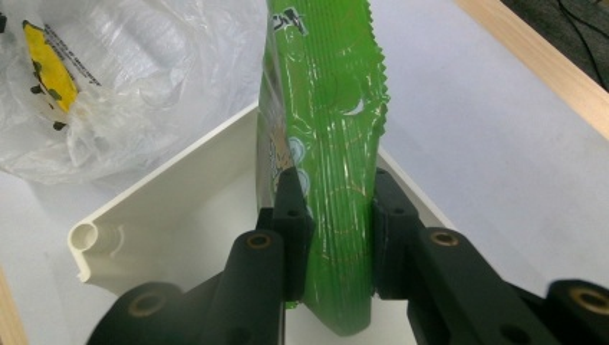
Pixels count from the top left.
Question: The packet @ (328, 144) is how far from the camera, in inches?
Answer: I'd estimate 3.6 in.

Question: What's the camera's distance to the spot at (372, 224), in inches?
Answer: It's roughly 3.4 in from the lens.

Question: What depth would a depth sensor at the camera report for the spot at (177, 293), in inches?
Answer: Depth: 2.4 in.

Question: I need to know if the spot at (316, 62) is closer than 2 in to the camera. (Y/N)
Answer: N

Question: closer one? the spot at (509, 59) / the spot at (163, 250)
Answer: Pretty sure it's the spot at (163, 250).

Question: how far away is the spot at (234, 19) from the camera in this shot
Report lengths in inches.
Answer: Maybe 10.1 in.

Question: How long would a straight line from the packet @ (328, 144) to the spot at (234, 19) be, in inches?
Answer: ~8.4 in

